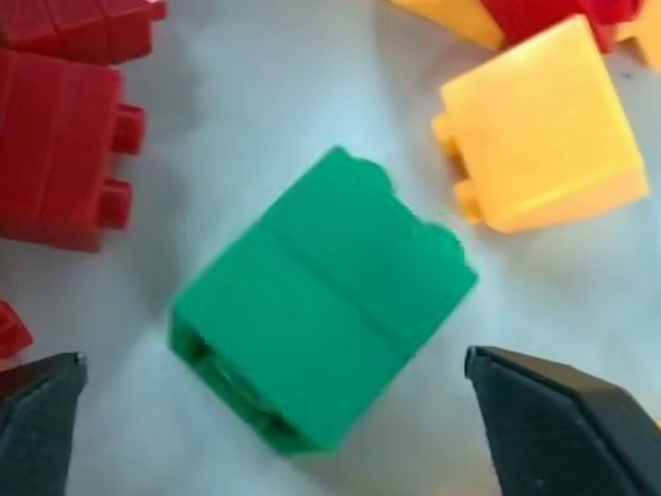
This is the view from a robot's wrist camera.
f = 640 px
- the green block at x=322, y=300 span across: 4.5 cm
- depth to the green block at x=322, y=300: 10.2 cm
